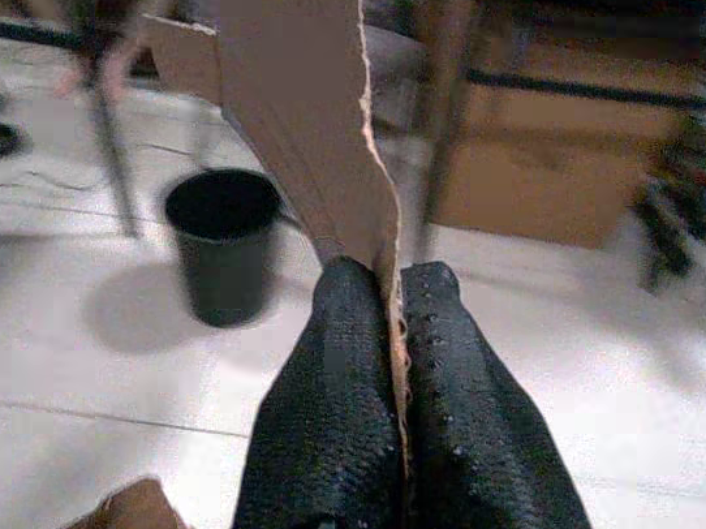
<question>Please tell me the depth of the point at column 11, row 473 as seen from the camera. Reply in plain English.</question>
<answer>Roughly 87.3 centimeters.</answer>
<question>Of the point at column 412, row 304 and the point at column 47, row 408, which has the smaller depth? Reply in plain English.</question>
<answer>The point at column 412, row 304 is the nearer one.</answer>
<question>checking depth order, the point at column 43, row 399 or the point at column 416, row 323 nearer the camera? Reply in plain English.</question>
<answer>The point at column 416, row 323 is closer to the camera.</answer>
